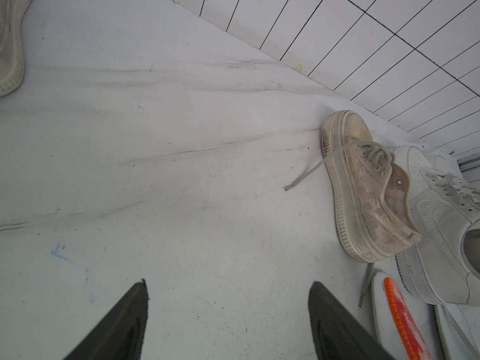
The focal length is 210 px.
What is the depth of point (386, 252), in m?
0.296
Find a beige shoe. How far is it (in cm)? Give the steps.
Position in the image: (376, 228)
Endpoints: (352, 111), (384, 259)
Apparent size = √((384 - 352)² + (259 - 111)²) = 151 px
Actual size ≈ 22.6 cm
Depth = focal length · actual size / apparent size = 210 · 22.6 / 151 = 31.4 cm
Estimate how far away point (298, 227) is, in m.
0.308
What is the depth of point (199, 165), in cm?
27.9
